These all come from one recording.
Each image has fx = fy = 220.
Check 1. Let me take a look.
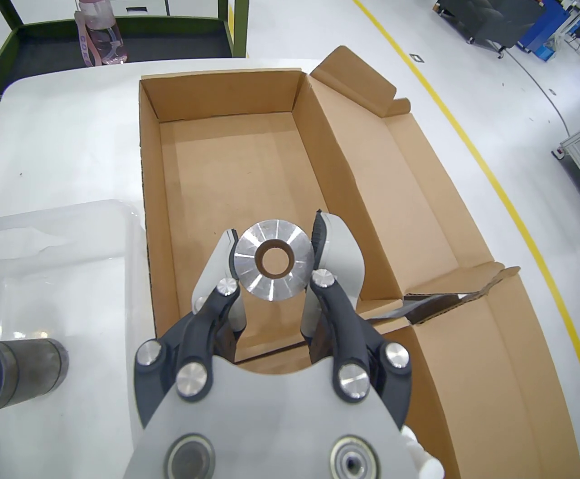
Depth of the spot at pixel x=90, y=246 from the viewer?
8.0 inches, roughly.
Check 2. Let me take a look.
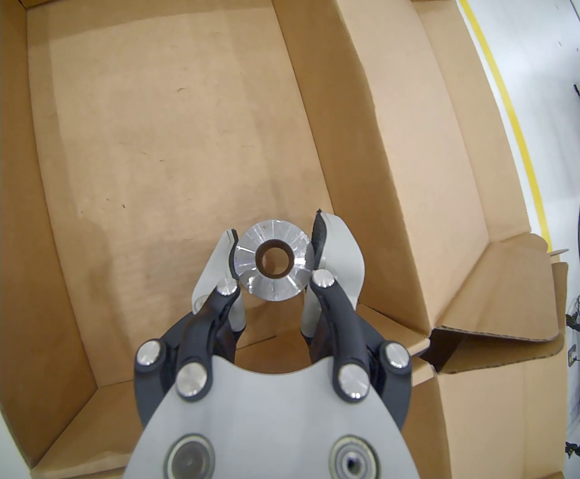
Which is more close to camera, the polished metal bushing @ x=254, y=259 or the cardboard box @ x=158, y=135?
The closer one is the polished metal bushing.
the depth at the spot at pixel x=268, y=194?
About 6.7 inches.
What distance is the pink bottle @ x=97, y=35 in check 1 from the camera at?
Around 20.3 inches.
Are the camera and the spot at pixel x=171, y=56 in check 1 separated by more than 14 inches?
Yes.
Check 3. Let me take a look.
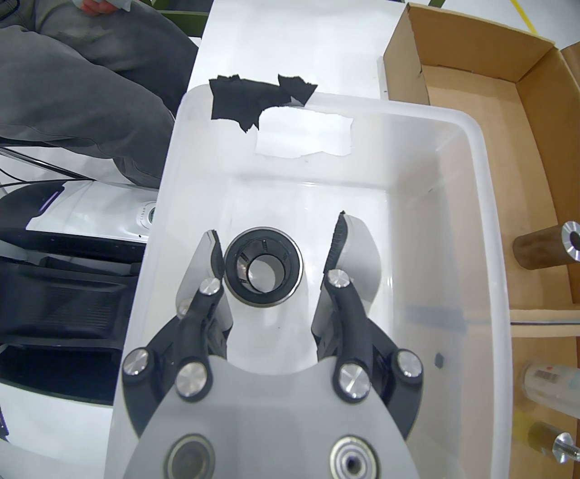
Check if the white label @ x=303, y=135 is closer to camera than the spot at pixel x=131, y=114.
Yes.
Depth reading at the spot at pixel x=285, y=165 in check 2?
The camera is 6.8 inches from the spot at pixel x=285, y=165 in check 2.
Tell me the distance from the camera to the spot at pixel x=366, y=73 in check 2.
4.6 inches from the camera.
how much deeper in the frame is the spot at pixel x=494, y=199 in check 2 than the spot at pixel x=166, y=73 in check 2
The spot at pixel x=494, y=199 in check 2 sits 2.9 inches further back.
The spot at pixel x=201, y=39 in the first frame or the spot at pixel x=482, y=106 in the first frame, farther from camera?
The spot at pixel x=482, y=106 in the first frame is more distant.
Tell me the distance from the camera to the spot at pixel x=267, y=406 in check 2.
The depth is 2.1 inches.
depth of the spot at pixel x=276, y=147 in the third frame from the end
Approximately 12.7 inches.
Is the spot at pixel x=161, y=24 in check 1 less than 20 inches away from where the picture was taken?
No.
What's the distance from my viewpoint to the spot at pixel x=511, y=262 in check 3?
I'd estimate 8.2 inches.
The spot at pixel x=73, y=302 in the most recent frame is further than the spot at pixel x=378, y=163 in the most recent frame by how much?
Around 10.5 inches deeper.
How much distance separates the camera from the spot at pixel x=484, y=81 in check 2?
Somewhere near 9.4 inches.
